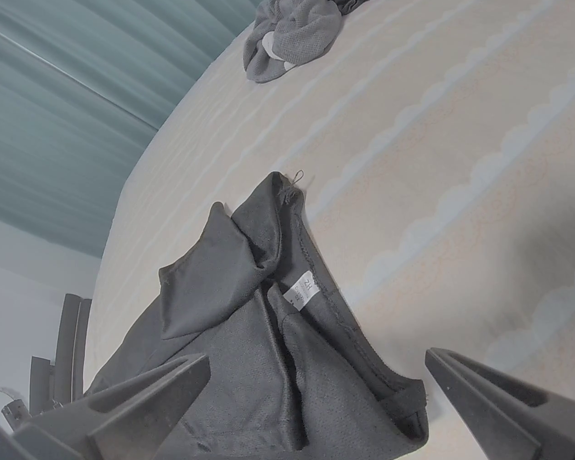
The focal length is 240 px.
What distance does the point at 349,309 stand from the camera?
13.4cm

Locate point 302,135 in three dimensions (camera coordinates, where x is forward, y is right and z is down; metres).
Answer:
(0.233, 0.014, -0.097)

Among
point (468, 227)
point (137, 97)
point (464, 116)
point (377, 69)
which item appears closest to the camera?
point (468, 227)

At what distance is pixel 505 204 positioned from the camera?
0.09 metres

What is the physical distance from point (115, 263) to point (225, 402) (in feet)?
2.33

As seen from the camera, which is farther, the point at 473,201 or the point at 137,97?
the point at 137,97

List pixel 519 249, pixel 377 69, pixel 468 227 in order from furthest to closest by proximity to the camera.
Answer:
pixel 377 69 → pixel 468 227 → pixel 519 249

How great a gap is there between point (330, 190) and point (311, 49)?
23.7 centimetres

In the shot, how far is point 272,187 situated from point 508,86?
0.20 metres

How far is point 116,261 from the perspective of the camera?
654 millimetres

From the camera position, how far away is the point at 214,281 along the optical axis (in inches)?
8.26

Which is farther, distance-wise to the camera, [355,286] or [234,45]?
[234,45]

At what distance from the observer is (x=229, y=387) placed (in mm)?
158

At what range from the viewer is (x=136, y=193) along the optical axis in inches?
32.57

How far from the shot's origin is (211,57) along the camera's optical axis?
4.072 ft

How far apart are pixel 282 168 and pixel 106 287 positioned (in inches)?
30.36

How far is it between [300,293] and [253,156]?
18.8cm

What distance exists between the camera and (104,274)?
78.0cm

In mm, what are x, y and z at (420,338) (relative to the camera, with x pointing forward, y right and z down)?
(101, 66, 55)

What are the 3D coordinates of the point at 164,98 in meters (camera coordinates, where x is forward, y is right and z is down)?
(1.345, -0.809, -0.849)

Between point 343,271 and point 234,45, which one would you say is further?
point 234,45

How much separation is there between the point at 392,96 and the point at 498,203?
12.7 centimetres

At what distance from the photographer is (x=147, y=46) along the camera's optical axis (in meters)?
1.08
